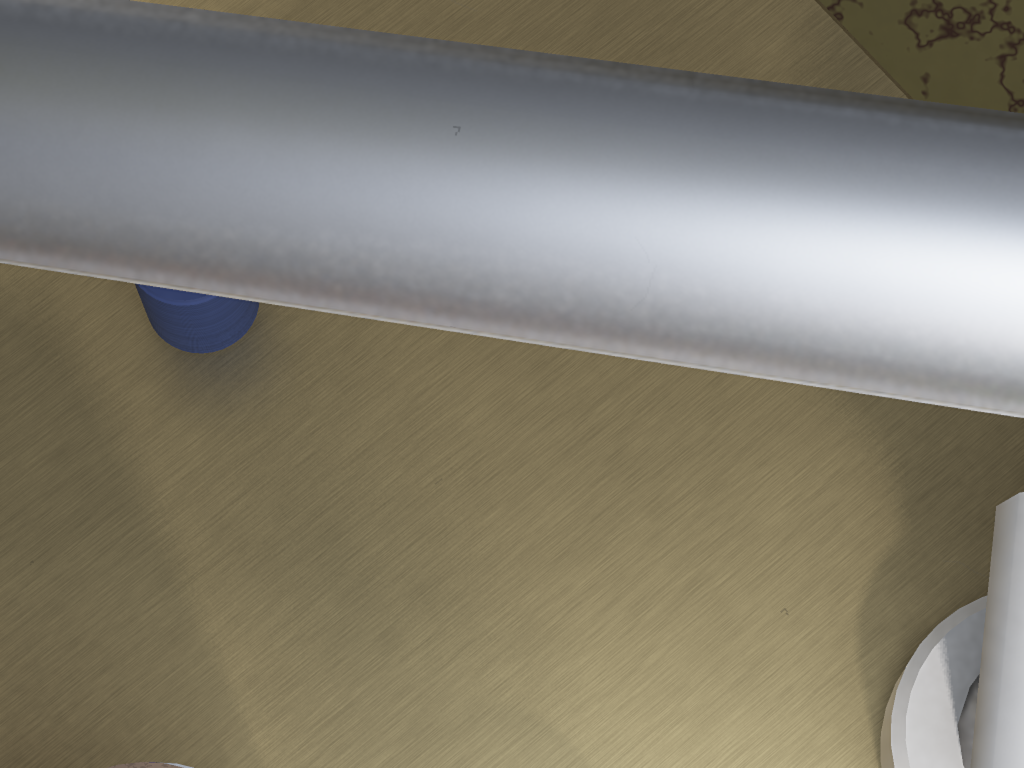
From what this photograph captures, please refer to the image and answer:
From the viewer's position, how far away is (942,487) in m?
0.91

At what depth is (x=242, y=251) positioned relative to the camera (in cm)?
53.7

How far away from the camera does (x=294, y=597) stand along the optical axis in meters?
0.90

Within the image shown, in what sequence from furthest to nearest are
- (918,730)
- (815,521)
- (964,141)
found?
(815,521), (918,730), (964,141)

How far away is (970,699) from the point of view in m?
0.84

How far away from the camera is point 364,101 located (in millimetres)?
527

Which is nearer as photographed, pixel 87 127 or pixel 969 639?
pixel 87 127

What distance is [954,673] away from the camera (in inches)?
33.83

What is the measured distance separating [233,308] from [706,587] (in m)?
0.18

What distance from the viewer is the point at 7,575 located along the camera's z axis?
90.6 cm

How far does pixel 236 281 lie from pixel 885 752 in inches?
15.34

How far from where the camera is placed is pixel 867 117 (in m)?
0.51

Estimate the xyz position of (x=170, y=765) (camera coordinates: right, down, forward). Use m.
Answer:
(-0.090, 0.101, 0.744)

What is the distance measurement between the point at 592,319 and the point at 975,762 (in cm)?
26.9

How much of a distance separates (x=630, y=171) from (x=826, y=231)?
38mm

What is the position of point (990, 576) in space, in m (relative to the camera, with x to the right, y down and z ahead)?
(0.130, 0.052, 0.761)

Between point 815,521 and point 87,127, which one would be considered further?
point 815,521

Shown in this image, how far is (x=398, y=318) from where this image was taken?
543mm

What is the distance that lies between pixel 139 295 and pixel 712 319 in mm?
422

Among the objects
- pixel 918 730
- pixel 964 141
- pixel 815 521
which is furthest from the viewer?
pixel 815 521

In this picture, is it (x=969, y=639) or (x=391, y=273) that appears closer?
(x=391, y=273)

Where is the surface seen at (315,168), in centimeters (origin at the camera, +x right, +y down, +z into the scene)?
(-3.7, -4.0, 52.6)

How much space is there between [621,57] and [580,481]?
0.15 m
